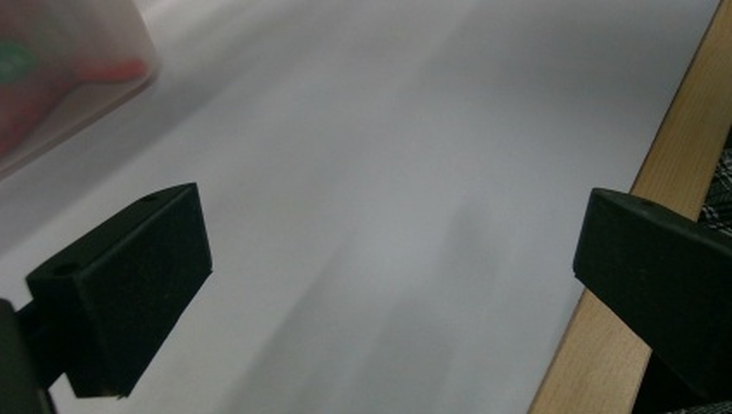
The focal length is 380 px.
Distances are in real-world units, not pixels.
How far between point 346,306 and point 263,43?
16.0cm

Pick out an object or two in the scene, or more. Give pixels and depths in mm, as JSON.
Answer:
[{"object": "bin", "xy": [61, 78], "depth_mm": 160}]

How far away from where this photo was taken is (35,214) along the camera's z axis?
0.157m

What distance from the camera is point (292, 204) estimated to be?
15.9cm

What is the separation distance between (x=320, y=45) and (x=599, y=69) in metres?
0.154

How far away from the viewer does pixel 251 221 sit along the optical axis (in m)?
0.155

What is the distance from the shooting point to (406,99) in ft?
0.624

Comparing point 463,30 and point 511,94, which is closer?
point 511,94

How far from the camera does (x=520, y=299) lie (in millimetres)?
137

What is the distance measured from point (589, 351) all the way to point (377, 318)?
0.074 metres

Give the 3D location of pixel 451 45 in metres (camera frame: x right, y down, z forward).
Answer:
(0.048, -0.092, 0.211)

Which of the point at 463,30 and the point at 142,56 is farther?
the point at 463,30

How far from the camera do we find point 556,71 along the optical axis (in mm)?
200

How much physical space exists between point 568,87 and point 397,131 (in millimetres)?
96

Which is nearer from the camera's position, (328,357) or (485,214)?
(328,357)

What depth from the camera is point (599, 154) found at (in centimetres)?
17.1

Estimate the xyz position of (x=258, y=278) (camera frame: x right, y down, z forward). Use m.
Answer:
(-0.041, 0.027, 0.142)

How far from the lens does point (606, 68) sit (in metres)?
0.202
